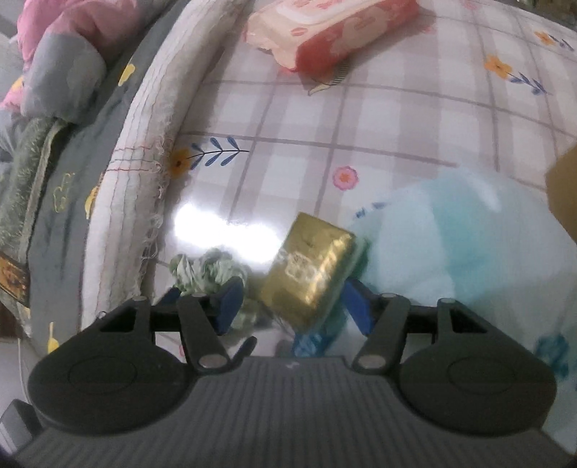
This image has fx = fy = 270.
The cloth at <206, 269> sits 226 millimetres from the camera.
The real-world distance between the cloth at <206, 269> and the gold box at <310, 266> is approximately 103 millimetres.
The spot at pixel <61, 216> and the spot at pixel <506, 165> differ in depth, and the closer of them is the spot at pixel <506, 165>.
